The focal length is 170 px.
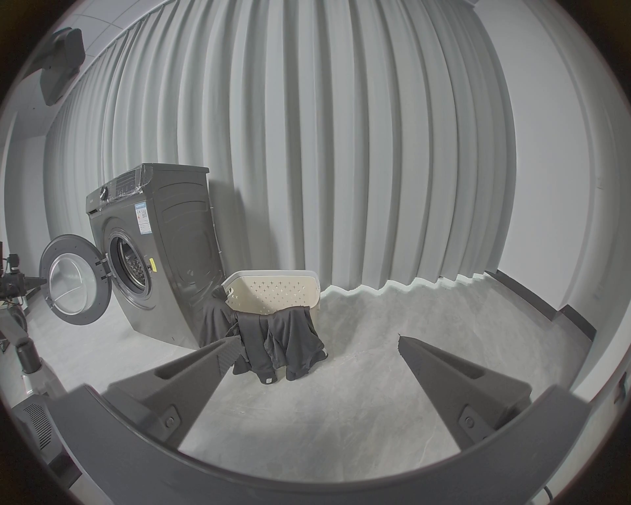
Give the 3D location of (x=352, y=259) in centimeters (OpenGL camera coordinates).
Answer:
(23.5, -5.1, -108.3)

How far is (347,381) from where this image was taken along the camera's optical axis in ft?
1.90

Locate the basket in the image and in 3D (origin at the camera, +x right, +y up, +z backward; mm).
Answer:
[276, 290], at (-180, -178, -766)

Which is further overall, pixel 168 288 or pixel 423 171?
pixel 423 171

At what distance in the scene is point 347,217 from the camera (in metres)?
1.00

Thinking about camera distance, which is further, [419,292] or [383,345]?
[419,292]

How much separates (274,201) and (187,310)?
74.8cm

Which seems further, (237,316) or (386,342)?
(386,342)

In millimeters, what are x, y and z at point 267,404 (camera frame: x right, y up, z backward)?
(-181, -572, -488)

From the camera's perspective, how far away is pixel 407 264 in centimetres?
112.1

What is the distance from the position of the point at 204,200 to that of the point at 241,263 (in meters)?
0.51

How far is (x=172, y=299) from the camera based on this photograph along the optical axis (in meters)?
0.55

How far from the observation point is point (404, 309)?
969 millimetres

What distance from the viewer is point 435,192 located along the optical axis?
0.94 m

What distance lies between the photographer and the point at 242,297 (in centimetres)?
73.8

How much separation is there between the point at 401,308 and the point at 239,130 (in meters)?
1.44

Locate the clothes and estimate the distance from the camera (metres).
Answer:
(272, 338), 0.505 metres

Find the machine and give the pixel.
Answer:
(158, 243)

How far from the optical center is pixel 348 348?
29.28 inches

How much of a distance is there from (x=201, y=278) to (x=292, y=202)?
63.6 centimetres
